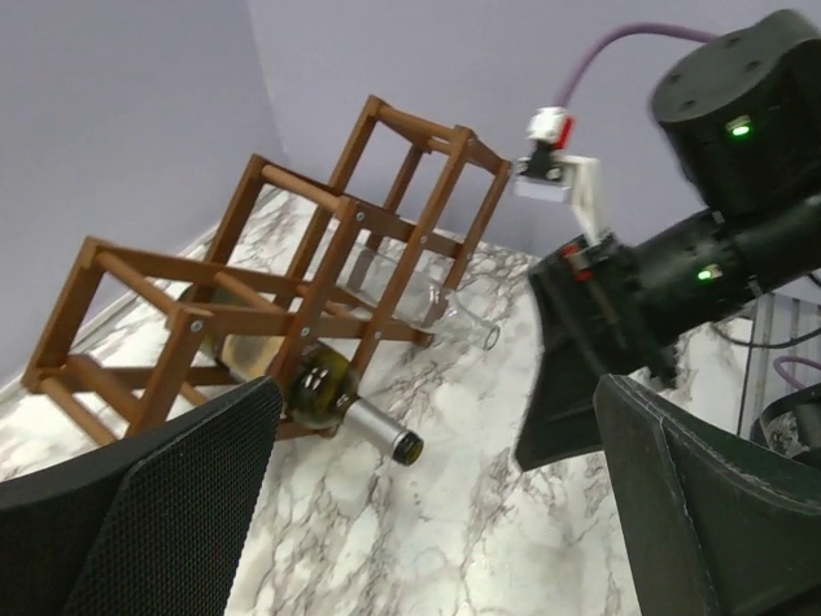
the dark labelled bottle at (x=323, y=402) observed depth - 0.491m.
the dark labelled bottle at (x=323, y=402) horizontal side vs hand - Left.
